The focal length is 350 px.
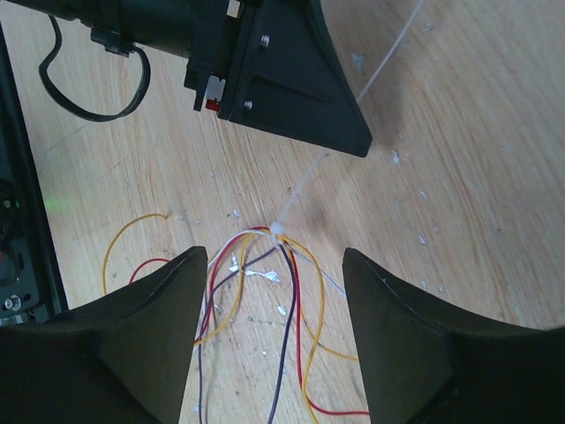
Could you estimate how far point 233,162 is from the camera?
252mm

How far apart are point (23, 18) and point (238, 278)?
35.1cm

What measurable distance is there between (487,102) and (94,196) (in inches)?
12.15

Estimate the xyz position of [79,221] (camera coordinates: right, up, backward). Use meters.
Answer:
(-0.186, -0.006, -0.313)

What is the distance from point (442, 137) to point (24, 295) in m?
0.378

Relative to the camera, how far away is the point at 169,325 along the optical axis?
9.9 centimetres

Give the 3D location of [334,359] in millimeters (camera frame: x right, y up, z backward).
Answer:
(32, -94, -222)

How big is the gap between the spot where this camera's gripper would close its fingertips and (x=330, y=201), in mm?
87

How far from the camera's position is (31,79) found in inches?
13.50

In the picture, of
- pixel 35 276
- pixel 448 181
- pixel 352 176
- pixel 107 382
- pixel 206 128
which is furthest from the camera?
pixel 35 276

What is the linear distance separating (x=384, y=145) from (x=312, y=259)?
85 mm

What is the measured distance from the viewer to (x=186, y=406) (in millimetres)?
267

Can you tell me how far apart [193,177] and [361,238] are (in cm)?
13.5

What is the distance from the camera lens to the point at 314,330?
228mm

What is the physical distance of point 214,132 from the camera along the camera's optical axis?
25.8 cm

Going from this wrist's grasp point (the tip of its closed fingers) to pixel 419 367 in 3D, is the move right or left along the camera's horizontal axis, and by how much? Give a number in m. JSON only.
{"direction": "right", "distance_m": 0.034}

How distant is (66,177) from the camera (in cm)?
32.0

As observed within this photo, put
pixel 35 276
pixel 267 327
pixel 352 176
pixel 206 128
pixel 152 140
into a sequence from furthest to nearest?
1. pixel 35 276
2. pixel 152 140
3. pixel 206 128
4. pixel 267 327
5. pixel 352 176

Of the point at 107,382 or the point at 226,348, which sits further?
the point at 226,348

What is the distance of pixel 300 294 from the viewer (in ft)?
0.759

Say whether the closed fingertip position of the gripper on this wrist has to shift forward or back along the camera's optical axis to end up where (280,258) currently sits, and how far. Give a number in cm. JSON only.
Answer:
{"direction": "forward", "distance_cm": 8.9}

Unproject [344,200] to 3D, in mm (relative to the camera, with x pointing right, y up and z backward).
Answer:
(38, 8, -221)

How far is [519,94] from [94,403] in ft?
0.738

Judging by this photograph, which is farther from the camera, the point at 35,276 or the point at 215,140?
the point at 35,276

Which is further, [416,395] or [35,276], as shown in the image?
[35,276]

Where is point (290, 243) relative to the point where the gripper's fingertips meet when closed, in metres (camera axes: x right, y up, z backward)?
(0.009, -0.002, -0.086)

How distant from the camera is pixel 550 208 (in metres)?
0.179
